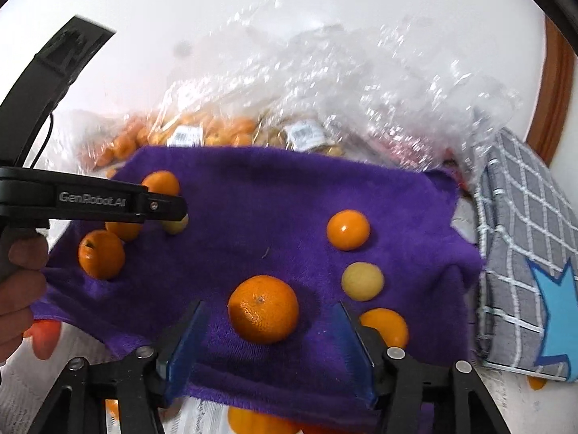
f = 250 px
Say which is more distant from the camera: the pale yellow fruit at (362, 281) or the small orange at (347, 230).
small orange
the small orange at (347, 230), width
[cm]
3.3
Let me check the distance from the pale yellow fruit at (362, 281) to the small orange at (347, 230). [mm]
42
